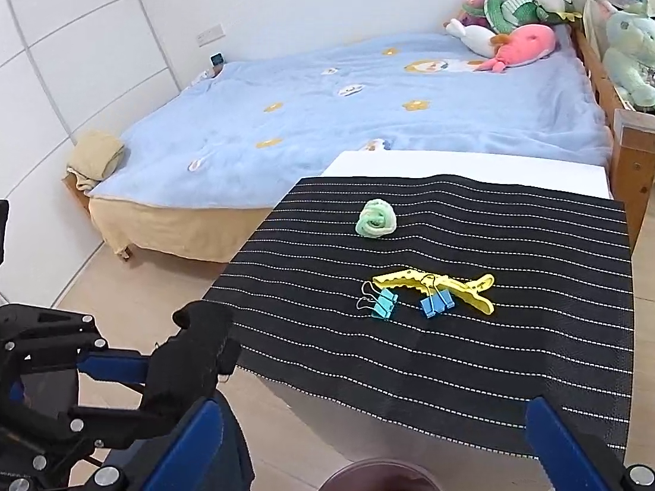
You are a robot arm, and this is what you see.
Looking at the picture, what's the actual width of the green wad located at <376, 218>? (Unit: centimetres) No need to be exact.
4
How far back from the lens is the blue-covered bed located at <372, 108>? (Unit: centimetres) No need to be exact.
85
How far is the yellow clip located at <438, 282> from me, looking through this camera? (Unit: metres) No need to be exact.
0.30
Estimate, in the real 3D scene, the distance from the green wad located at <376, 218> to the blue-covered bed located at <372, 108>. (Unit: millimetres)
628
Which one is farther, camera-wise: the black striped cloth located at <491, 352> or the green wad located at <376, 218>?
green wad
